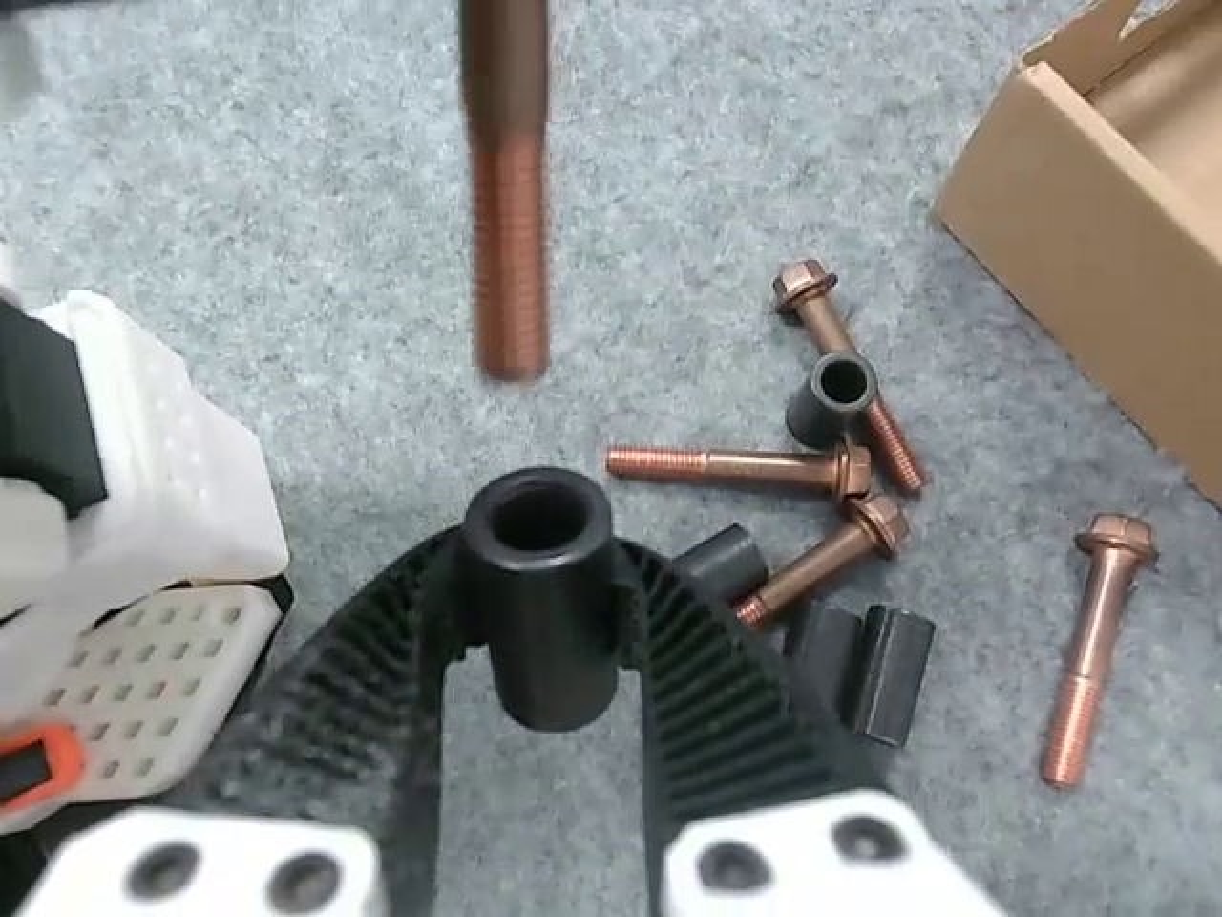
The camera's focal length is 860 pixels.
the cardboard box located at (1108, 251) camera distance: 0.22 m
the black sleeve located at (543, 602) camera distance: 0.12 m
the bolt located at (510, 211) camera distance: 0.11 m
